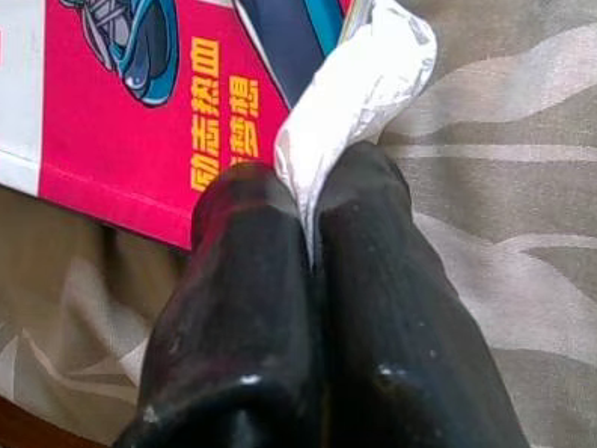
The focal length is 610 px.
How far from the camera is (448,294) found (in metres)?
0.070

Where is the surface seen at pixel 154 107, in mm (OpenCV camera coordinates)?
(-28, -23, 118)

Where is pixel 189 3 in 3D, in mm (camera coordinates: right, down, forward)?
(-21, -42, 116)

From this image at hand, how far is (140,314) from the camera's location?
0.456 feet

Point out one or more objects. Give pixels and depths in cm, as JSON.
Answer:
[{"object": "small crumpled white scrap", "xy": [356, 79], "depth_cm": 10.4}]

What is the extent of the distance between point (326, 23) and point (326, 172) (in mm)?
30

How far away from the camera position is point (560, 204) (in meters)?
0.110

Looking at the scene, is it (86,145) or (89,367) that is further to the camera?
(89,367)

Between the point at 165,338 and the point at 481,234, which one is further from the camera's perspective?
the point at 481,234

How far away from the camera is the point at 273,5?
110 millimetres

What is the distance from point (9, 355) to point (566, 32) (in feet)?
0.513

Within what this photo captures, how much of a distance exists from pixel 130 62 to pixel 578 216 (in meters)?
0.090

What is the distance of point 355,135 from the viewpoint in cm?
10.0

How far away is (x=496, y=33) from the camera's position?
114 millimetres

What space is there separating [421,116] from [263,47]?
0.106ft

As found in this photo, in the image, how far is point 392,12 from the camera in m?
0.109

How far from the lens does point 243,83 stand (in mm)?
110

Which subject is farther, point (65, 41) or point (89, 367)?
point (89, 367)
